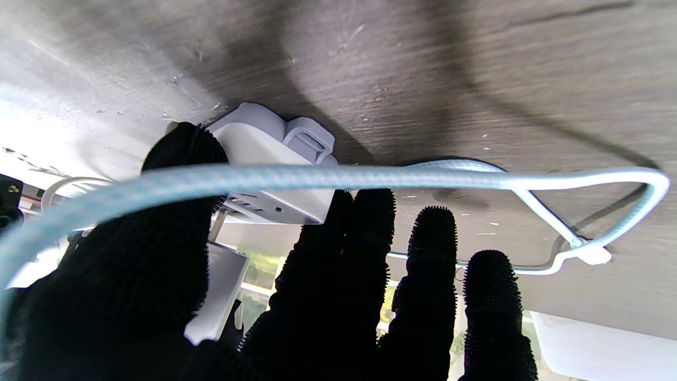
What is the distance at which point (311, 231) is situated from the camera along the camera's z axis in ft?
0.39

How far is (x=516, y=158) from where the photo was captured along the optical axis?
3.43 inches

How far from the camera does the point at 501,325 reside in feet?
0.34

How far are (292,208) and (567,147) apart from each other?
8.2cm

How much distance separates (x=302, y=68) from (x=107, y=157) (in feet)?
0.73

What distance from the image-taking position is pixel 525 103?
0.07m

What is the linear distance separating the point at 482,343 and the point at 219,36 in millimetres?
127

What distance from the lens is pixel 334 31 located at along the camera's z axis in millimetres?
61

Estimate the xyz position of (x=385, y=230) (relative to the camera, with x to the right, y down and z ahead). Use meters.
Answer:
(0.021, 0.011, 0.112)

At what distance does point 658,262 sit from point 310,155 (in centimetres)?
17.9

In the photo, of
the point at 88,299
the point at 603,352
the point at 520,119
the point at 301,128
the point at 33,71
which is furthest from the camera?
the point at 603,352

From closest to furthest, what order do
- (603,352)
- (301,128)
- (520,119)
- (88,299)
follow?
(88,299), (520,119), (301,128), (603,352)

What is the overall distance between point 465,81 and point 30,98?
0.661 feet

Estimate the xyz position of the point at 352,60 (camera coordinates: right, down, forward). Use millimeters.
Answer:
(5, -33, 67)

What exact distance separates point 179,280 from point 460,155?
8.6cm

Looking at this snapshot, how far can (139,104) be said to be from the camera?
4.63 inches

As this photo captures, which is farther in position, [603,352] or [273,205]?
[603,352]

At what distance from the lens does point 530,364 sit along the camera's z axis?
0.320 feet

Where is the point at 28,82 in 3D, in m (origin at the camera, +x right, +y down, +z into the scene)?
(-0.135, -0.053, 0.127)

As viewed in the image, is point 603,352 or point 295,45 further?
point 603,352

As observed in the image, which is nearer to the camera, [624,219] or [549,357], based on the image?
[624,219]

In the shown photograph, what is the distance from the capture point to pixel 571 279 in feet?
0.69

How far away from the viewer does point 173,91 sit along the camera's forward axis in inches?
3.98
